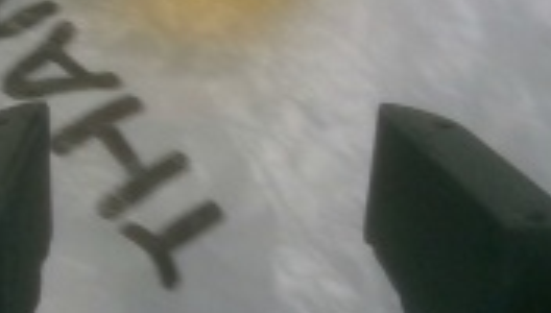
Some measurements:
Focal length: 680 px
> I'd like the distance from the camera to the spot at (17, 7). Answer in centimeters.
20.9
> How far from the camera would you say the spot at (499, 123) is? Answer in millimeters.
211
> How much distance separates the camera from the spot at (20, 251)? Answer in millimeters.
78
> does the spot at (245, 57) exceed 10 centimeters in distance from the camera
Yes.
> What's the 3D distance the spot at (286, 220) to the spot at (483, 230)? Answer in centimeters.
11.4
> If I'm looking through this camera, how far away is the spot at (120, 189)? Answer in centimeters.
18.9
